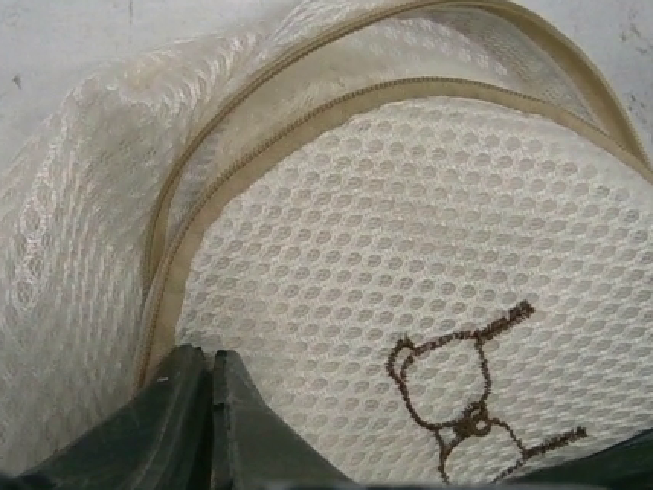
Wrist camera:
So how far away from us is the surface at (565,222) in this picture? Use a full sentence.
The camera is separated from the surface at (565,222) by 16.2 centimeters.
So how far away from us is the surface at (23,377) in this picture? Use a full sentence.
The camera is separated from the surface at (23,377) by 12.8 centimeters.
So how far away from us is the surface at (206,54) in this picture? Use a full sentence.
The camera is separated from the surface at (206,54) by 15.9 centimeters.
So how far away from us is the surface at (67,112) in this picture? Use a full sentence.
The camera is separated from the surface at (67,112) by 14.1 centimeters.
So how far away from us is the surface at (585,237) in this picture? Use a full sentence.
The camera is separated from the surface at (585,237) by 16.3 centimeters.
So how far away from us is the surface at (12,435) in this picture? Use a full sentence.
The camera is separated from the surface at (12,435) by 12.5 centimeters.
